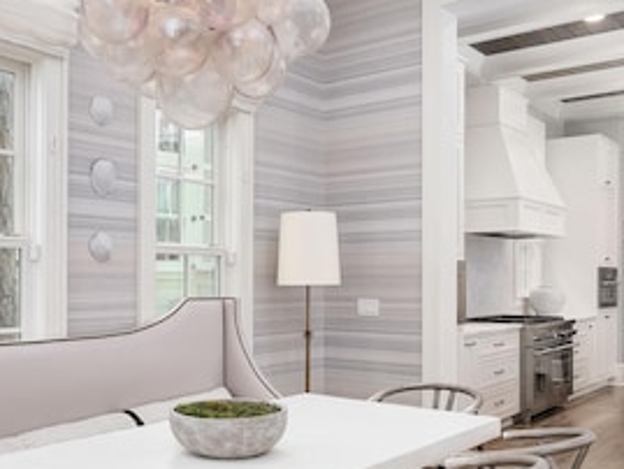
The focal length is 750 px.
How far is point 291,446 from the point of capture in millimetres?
2139

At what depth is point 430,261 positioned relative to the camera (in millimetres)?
4499

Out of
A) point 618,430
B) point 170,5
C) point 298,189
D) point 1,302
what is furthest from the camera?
point 618,430

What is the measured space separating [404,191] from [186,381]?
1.89 metres

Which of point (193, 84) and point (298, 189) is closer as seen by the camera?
point (193, 84)

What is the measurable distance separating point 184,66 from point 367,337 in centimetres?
301

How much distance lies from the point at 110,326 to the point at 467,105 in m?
4.18

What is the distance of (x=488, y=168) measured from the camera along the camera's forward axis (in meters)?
6.32

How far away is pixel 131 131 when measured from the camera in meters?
3.69

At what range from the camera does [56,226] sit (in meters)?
3.23

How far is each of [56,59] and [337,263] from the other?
6.40ft

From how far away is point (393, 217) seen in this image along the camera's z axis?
185 inches

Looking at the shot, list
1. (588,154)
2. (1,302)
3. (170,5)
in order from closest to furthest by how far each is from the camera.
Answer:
(170,5), (1,302), (588,154)

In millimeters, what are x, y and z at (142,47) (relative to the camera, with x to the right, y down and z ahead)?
(-466, -503, 2028)

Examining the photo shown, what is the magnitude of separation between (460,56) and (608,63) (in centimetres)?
152

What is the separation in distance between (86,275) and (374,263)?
6.45 feet

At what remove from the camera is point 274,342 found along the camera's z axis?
4.62 meters

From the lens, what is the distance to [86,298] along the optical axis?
3393 mm

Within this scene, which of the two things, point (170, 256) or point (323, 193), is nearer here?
point (170, 256)

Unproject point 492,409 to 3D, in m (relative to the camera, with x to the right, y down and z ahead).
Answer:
(1.28, 1.27, 5.47)

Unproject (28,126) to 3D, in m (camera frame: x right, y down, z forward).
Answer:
(-1.27, -0.48, 3.26)

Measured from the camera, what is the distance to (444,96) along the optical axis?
457 centimetres

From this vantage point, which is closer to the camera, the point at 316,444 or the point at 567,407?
the point at 316,444
